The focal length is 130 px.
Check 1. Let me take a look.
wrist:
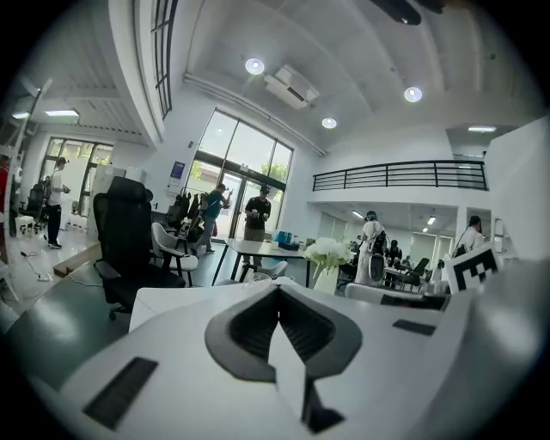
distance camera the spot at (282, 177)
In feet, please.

16.1 ft.

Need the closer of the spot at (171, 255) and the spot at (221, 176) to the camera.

The spot at (171, 255).

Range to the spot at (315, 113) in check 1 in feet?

13.1 ft.

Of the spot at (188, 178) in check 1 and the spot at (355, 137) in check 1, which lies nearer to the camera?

The spot at (188, 178) in check 1.

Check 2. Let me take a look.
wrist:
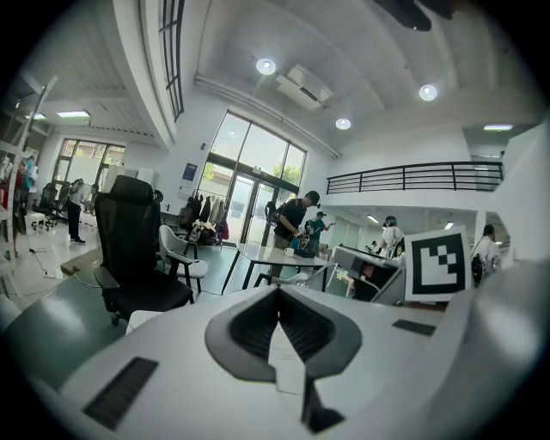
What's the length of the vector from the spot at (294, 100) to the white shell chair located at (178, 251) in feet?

15.7 ft.

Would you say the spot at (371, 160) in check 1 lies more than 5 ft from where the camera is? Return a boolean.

True

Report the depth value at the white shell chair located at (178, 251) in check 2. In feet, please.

3.8 ft.

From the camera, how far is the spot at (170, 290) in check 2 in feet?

2.1 ft.

